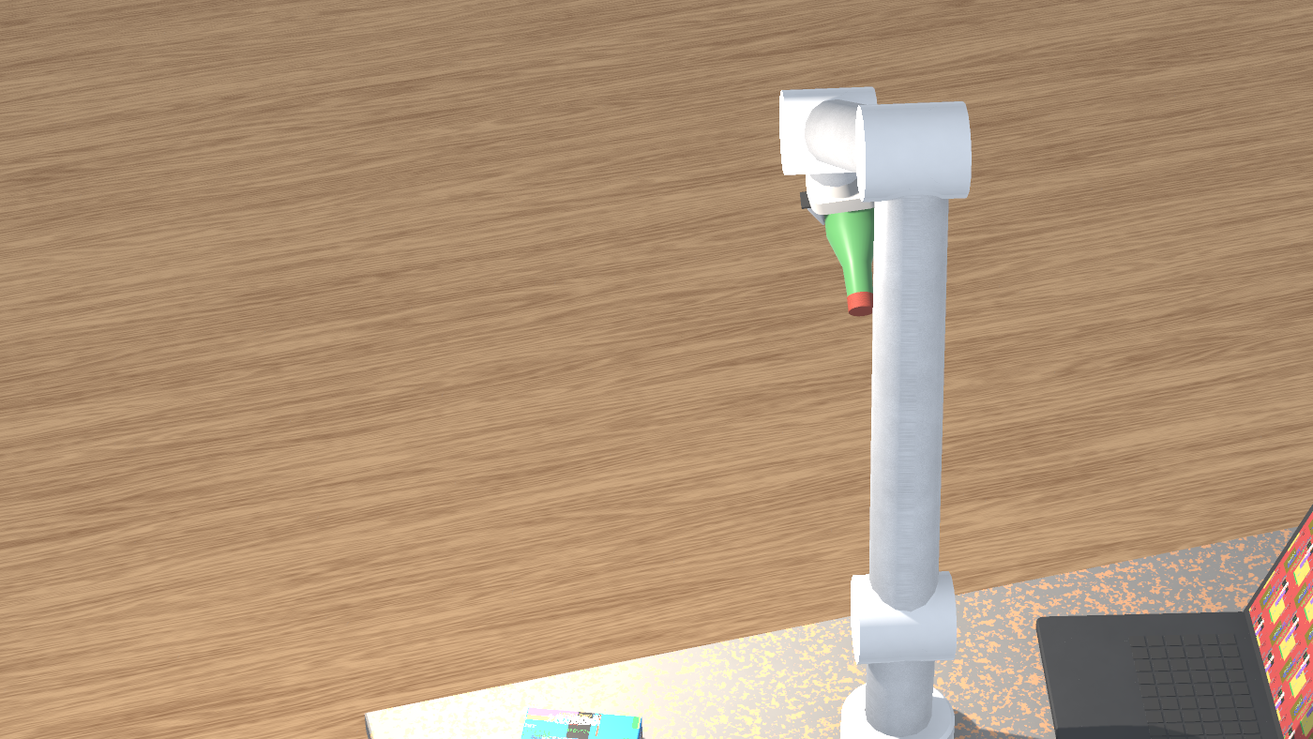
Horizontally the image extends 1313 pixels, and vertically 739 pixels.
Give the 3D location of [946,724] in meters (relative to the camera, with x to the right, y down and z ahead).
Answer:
(0.294, 0.359, 2.938)

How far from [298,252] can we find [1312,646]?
253.0 centimetres

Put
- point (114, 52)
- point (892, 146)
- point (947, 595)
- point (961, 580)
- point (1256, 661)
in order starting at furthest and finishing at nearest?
point (114, 52)
point (961, 580)
point (1256, 661)
point (947, 595)
point (892, 146)

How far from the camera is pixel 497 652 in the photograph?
424.0 centimetres

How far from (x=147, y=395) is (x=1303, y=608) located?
91.43 inches

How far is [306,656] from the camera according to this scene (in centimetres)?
423.8

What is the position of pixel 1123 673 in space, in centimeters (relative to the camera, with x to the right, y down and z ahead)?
(48.6, 31.7, 302.6)

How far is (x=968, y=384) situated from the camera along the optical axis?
4.731 m

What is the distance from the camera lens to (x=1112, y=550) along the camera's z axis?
4399 millimetres

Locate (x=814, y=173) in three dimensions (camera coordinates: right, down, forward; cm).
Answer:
(16.6, -20.5, 305.1)

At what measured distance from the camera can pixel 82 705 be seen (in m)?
4.164

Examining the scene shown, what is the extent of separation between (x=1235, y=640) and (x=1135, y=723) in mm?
172

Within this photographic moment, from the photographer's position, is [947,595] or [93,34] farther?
[93,34]

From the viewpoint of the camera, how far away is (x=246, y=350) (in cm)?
483.2

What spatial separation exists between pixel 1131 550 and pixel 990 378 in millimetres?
465

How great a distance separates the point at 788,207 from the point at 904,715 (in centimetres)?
232.5

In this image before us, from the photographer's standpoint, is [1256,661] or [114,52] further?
[114,52]

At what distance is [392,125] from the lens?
17.643 feet

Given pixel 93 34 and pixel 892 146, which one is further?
pixel 93 34

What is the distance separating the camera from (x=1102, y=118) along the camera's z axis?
17.587 feet

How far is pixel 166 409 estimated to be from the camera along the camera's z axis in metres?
4.709

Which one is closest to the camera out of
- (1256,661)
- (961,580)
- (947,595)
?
(947,595)

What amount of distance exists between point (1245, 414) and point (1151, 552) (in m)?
0.387
